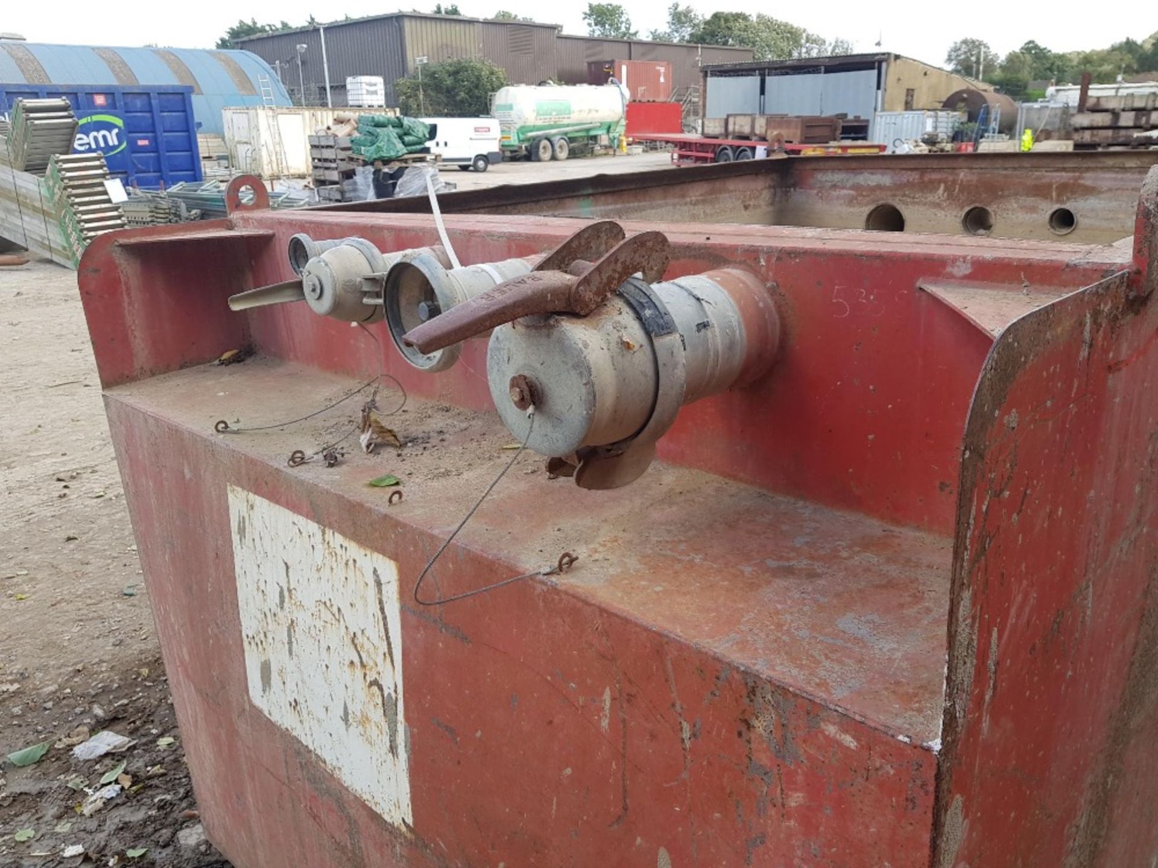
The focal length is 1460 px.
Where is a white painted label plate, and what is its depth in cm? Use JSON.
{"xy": [324, 647], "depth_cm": 220.0}
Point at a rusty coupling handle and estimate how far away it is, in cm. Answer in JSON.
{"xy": [550, 286], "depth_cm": 162.0}
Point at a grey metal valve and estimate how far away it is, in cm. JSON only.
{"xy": [611, 351], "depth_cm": 163.6}
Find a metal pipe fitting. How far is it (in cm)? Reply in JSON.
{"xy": [436, 298], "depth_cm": 187.2}
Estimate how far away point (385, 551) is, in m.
2.004
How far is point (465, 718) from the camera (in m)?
1.955
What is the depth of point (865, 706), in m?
1.541
